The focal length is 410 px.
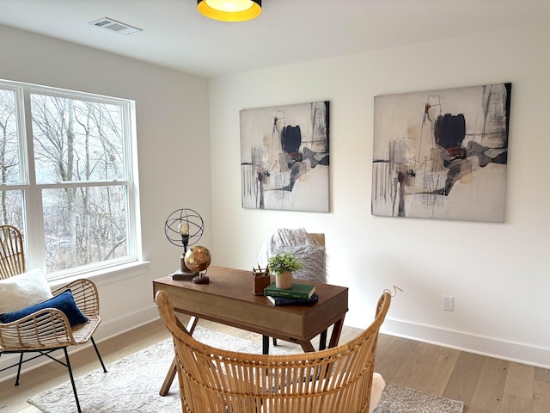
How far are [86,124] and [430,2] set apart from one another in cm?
277

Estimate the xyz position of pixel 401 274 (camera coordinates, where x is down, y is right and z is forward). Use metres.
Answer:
(0.58, 1.09, 3.48)

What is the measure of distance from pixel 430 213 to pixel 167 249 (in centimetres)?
250

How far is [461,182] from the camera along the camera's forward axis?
313 cm

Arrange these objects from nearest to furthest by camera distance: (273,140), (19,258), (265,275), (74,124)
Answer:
(265,275)
(19,258)
(74,124)
(273,140)

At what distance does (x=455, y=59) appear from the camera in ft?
10.2

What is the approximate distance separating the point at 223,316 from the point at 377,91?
230cm

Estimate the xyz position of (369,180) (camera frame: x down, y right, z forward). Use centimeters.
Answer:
(-23, 83, 356)

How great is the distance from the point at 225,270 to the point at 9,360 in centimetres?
166

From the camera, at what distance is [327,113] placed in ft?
12.2

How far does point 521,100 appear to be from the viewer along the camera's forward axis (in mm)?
2914

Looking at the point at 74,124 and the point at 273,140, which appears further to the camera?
the point at 273,140

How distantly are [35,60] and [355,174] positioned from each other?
2668 millimetres

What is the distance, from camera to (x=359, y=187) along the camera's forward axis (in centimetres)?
362

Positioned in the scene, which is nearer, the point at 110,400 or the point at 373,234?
the point at 110,400

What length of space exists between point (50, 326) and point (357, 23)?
9.00 ft

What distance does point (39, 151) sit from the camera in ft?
10.2

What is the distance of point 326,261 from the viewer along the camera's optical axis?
11.6 feet

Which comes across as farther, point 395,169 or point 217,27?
point 395,169

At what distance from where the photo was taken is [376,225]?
356 centimetres

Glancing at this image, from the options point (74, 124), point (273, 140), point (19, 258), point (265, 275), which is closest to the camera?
point (265, 275)

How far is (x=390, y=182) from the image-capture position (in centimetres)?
343

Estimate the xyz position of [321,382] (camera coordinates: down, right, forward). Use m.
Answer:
(0.55, 0.15, 1.26)
